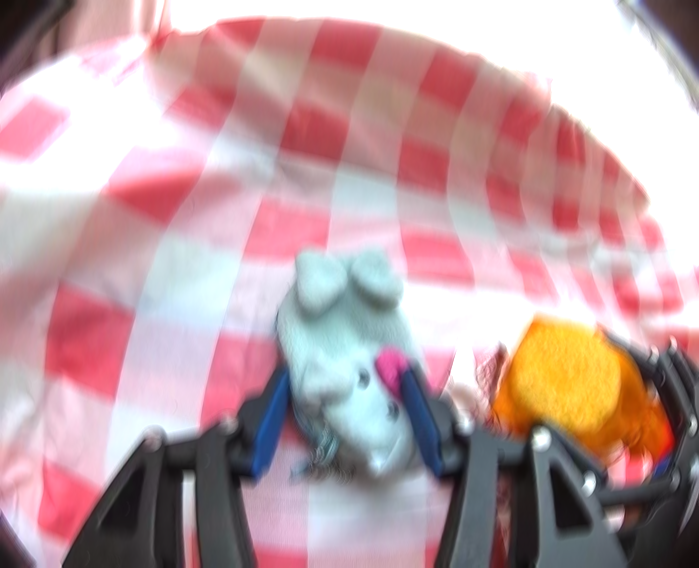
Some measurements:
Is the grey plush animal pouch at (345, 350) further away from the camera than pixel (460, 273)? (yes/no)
no

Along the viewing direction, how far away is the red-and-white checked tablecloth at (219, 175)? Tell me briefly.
Somewhere near 0.16 meters.

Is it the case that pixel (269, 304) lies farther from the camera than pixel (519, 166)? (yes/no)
no

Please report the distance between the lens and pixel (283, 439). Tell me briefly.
0.11 meters.

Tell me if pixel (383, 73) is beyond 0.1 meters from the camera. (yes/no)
yes

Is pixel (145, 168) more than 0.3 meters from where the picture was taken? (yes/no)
no

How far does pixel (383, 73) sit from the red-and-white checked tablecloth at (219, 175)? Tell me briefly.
About 0.18 meters.

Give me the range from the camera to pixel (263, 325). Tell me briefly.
Estimated at 0.14 meters.

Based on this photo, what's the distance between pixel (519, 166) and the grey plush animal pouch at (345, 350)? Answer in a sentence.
I'd say 0.31 meters.

